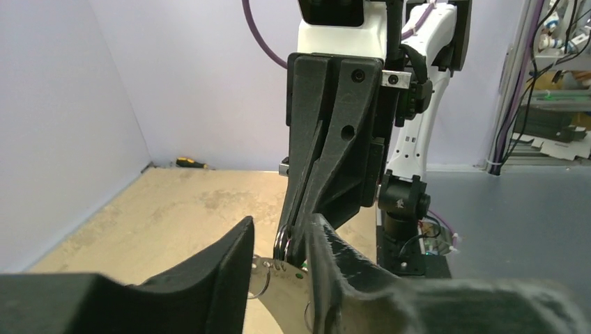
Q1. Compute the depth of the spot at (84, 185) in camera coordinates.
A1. Depth: 77.4 centimeters.

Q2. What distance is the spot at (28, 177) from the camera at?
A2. Somewhere near 64.3 centimeters.

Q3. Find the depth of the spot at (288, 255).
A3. Close to 15.2 centimeters.

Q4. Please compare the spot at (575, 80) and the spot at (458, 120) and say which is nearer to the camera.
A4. Closer: the spot at (458, 120)

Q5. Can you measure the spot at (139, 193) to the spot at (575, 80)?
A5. It's about 159.7 centimeters.

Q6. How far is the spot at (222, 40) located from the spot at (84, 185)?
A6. Looks like 52.2 centimeters.

